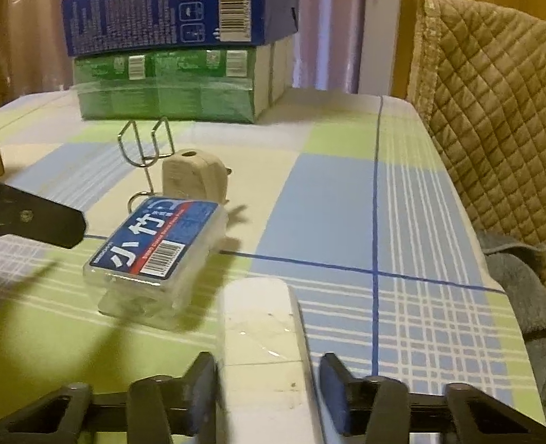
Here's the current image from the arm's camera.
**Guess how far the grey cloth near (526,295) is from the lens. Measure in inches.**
18.0in

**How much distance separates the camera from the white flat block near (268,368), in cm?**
14.0cm

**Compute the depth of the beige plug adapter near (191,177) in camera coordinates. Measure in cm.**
24.6cm

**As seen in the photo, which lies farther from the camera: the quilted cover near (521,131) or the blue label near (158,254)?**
the quilted cover

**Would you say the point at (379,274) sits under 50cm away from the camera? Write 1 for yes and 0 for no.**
1

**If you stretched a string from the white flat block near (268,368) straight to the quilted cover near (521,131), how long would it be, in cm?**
58.1cm

